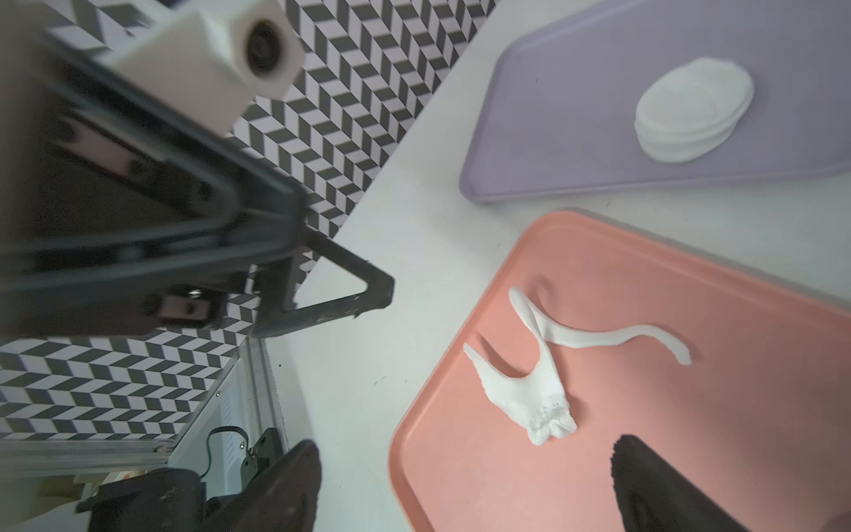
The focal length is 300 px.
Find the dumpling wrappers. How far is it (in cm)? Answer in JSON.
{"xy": [690, 116], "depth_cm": 20.2}
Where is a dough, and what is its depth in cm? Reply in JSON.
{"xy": [530, 391], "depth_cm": 21.7}
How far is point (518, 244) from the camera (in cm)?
26.6
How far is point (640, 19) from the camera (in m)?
0.295
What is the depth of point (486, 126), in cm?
36.6
